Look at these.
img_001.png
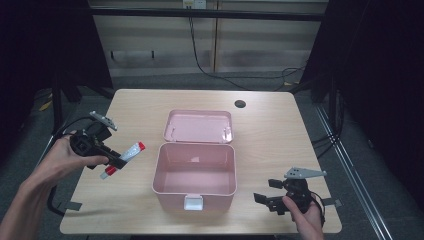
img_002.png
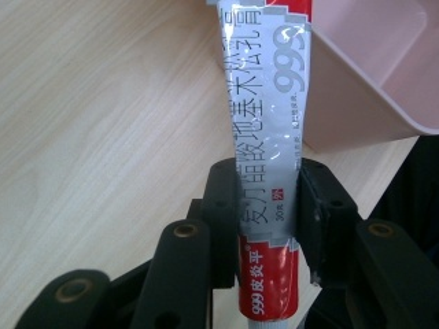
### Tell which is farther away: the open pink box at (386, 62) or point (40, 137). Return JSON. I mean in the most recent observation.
{"answer": "open pink box at (386, 62)"}

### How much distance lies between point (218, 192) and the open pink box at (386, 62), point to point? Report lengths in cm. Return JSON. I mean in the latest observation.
{"answer_cm": 29.5}

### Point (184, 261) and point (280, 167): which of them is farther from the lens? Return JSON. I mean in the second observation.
{"answer": "point (280, 167)"}

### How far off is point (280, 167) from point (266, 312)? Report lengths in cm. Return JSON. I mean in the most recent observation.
{"answer_cm": 5.2}

